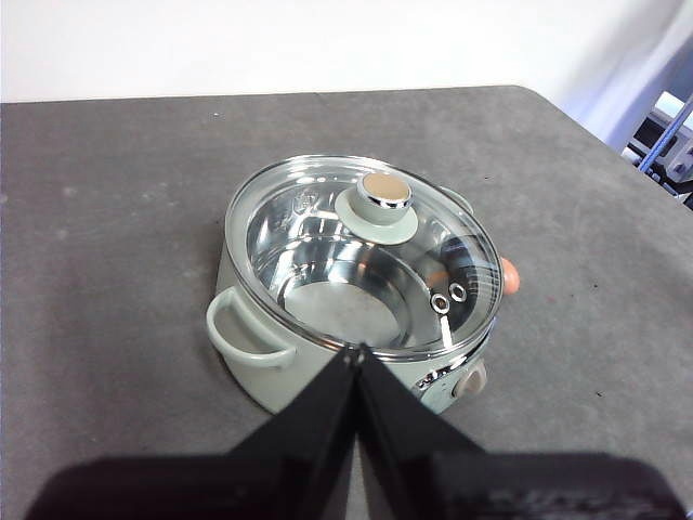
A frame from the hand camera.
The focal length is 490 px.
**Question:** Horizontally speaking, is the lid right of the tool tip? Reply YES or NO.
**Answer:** NO.

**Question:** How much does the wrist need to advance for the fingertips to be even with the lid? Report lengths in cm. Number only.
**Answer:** 38.0

